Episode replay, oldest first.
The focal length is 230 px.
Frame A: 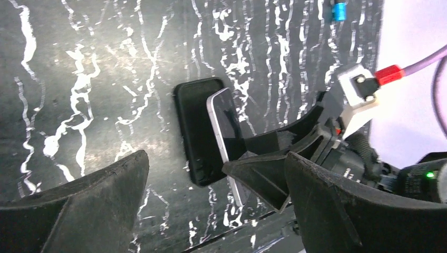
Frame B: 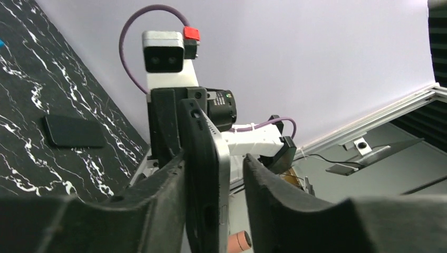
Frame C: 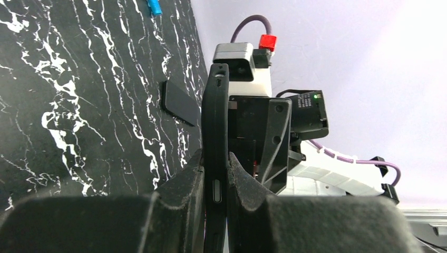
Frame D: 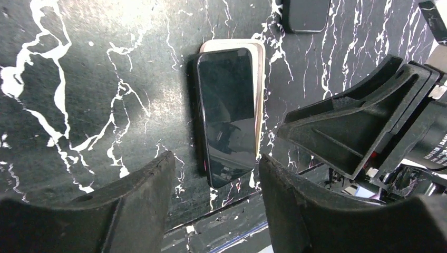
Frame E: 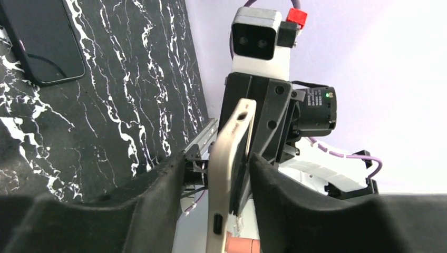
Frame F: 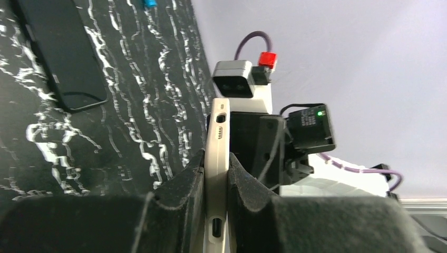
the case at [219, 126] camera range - 5.2 inches
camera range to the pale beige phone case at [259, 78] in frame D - 10.6 inches
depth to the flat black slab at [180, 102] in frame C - 21.7 inches
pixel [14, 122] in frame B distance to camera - 15.5 inches
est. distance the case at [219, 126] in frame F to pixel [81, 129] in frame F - 9.8 inches
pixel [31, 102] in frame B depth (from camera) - 17.5 inches
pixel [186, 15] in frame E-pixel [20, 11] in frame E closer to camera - Pixel [20, 11] in frame E
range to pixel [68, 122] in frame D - 7.1 inches
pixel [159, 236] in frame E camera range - 3.5 inches
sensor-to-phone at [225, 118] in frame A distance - 10.9 inches
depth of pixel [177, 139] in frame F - 19.8 inches
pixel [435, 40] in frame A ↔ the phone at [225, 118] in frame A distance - 24.5 inches
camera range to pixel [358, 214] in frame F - 1.3 inches
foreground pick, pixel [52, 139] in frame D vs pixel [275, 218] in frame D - Pixel [275, 218] in frame D
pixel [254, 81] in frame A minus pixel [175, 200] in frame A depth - 2.2 inches
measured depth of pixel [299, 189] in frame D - 3.3 inches
